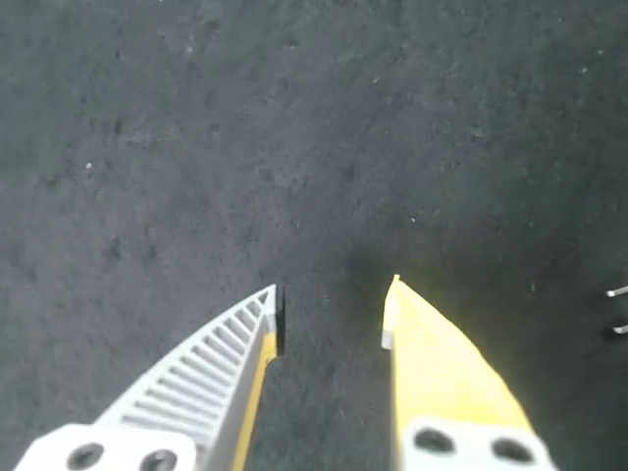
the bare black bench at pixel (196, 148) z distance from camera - 15 centimetres
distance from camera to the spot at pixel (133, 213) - 16 centimetres
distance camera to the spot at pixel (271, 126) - 15 centimetres
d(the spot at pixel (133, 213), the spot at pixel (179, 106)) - 4 centimetres
